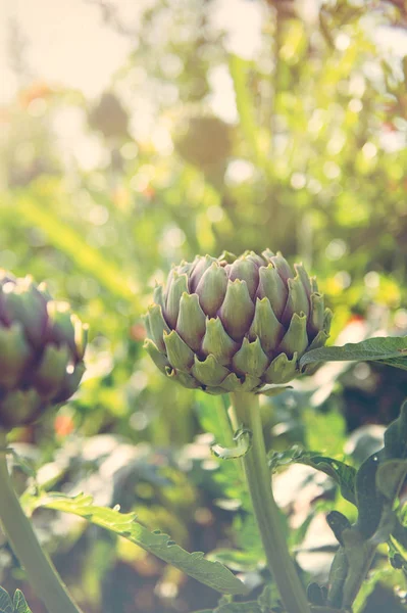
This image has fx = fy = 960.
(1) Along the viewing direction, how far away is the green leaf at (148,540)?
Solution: Somewhere near 21.3 inches.
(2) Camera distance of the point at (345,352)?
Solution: The depth is 20.0 inches.
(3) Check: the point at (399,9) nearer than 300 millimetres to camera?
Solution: nope
